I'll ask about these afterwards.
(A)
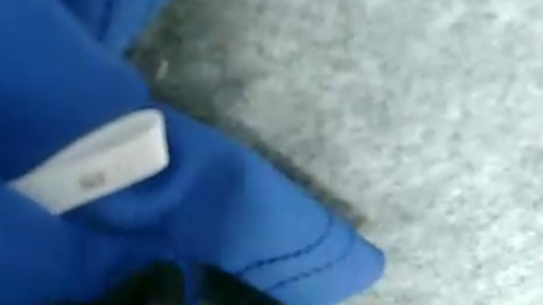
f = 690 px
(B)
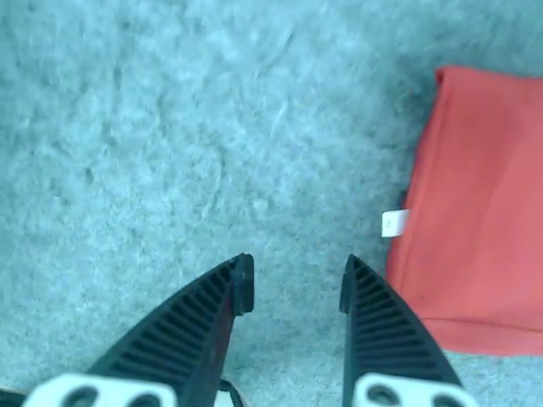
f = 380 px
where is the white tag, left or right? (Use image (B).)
right

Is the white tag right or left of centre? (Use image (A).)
left

